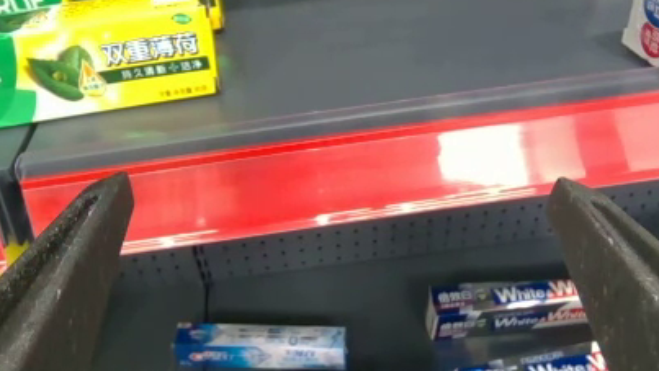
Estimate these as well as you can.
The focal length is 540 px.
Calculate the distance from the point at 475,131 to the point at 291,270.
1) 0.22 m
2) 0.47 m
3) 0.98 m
2) 0.47 m
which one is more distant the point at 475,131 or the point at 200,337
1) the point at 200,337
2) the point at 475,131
1) the point at 200,337
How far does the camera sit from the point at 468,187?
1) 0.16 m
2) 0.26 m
2) 0.26 m
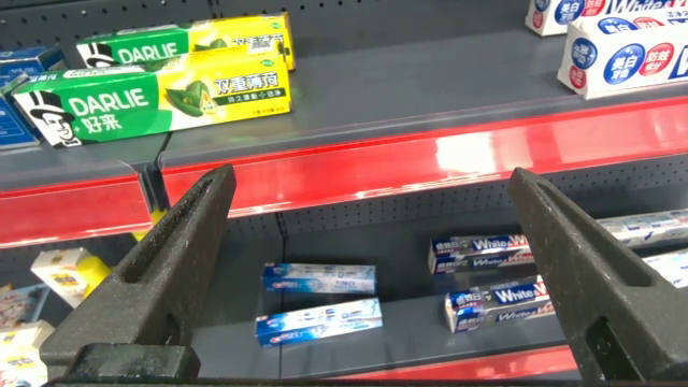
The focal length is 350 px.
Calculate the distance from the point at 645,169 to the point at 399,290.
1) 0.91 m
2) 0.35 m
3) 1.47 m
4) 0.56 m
4) 0.56 m
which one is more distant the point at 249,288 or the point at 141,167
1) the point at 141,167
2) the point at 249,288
2) the point at 249,288
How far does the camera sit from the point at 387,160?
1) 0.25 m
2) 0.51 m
1) 0.25 m
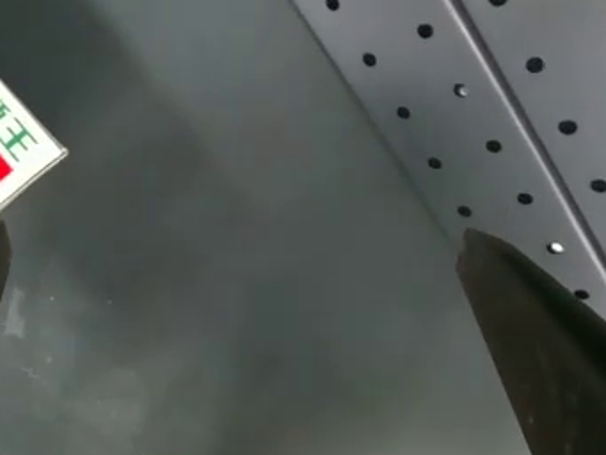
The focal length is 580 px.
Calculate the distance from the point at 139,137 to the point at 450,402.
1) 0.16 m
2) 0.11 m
1) 0.16 m
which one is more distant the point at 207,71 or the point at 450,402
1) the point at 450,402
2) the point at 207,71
1) the point at 450,402
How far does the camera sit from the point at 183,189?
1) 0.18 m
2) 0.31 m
1) 0.18 m
